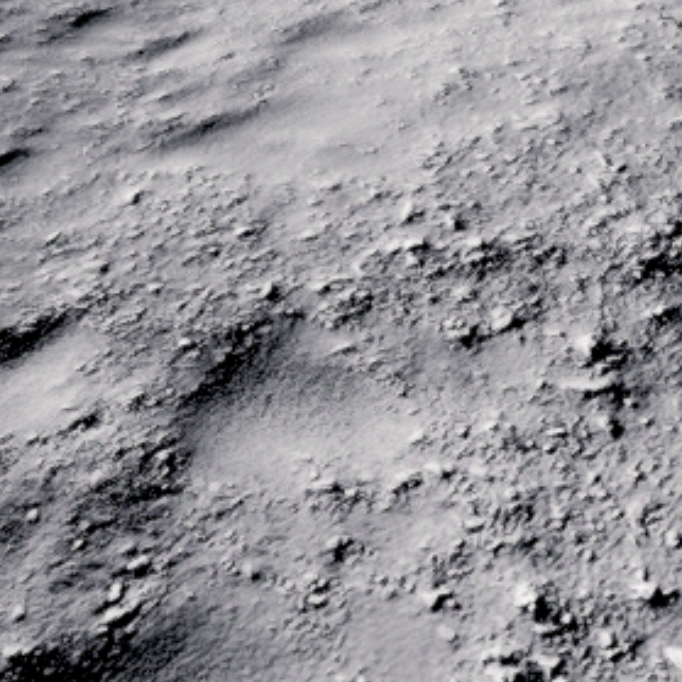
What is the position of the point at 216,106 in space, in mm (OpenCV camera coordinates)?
(-918, -1631, 5634)

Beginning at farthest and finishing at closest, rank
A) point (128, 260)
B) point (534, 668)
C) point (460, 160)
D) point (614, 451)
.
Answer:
point (460, 160), point (128, 260), point (614, 451), point (534, 668)

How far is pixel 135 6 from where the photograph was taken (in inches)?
297

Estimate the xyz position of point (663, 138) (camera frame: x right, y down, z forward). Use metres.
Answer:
(1.69, -1.07, 4.85)

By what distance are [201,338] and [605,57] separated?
3586 millimetres

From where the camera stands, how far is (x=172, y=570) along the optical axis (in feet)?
8.42

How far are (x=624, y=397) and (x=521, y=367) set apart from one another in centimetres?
39

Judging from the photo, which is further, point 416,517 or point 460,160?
point 460,160

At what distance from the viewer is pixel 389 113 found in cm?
528

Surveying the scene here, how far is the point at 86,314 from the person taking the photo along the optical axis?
148 inches

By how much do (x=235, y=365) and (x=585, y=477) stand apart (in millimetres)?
1451

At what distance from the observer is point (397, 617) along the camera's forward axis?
96.6 inches

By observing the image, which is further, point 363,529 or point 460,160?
point 460,160

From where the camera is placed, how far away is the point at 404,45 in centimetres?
619

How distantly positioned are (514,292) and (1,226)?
9.39 ft

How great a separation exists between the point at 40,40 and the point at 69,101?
137 centimetres

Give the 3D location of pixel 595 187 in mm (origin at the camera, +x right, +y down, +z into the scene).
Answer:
(1250, -764, 4489)

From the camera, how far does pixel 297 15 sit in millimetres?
6978

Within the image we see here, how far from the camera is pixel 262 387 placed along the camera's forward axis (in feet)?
10.9

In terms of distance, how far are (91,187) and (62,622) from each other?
315cm

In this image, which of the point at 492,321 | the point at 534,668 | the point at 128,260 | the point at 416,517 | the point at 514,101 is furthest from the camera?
the point at 514,101

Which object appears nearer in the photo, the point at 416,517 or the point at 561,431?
the point at 416,517

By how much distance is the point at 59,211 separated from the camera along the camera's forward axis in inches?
181
